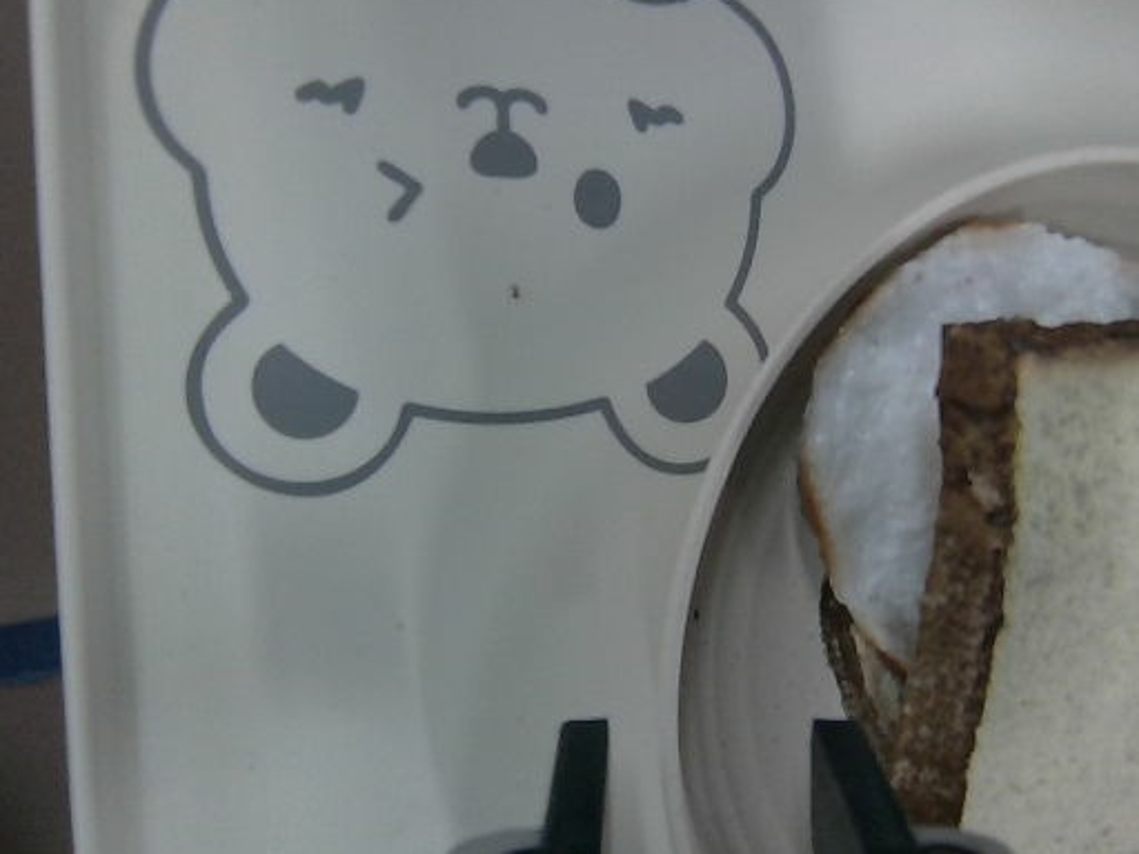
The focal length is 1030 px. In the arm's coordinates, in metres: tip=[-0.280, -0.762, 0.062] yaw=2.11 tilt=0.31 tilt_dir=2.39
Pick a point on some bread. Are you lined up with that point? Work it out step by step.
Bread: pixel (1120, 692)
Spot straight below the gripper: (630, 707)
Error right in the picture ≈ 0.082 m
Error up in the picture ≈ 0.005 m
Picture right, in the arm's axes = (cos(yaw), sin(yaw)) = (cos(2.11), sin(2.11)) = (-0.513, 0.858)
Picture up, in the arm's axes = (-sin(yaw), cos(yaw)) = (-0.858, -0.513)
Move = error right × picture right + error up × picture up = 0.082 × (-0.513, 0.858) + 0.005 × (-0.858, -0.513) = (-0.046, 0.068) m
New position = tip + move = (-0.280, -0.762) + (-0.046, 0.068) = (-0.326, -0.694) m
Distance to move = √((-0.046)² + 0.068²) = 0.082 m
Lined up (within 0.02 m)? 0.082 ≥ 0.02, so no
